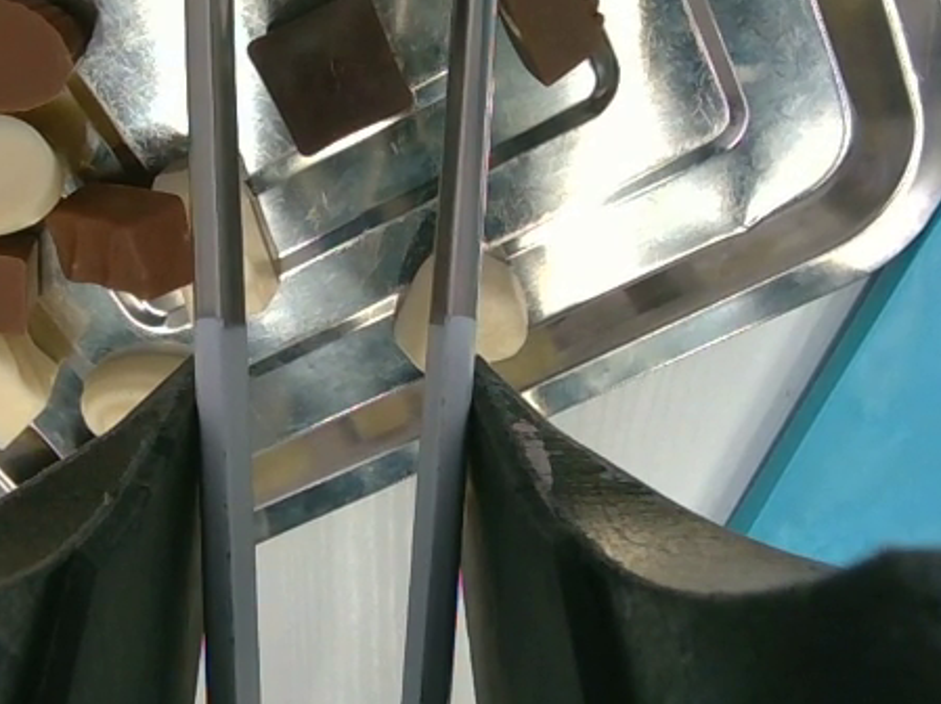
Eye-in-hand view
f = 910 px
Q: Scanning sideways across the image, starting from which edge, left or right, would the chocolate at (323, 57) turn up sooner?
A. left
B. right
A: A
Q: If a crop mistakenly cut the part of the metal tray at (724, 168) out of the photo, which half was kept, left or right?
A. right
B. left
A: B
